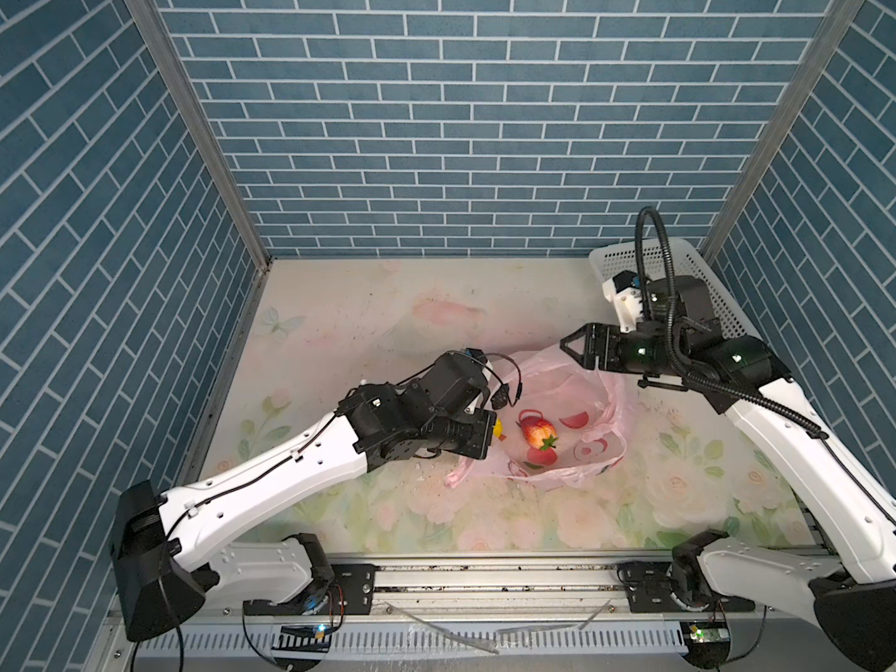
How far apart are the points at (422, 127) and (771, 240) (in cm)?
79.6
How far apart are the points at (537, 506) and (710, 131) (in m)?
0.852
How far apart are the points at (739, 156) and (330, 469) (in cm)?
107.5
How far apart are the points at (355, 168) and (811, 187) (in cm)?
94.5
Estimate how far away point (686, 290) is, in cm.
53.9
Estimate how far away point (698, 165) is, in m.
1.069
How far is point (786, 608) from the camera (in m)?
0.518
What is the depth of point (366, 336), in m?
1.087
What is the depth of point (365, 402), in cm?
51.0
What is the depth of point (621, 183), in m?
1.103
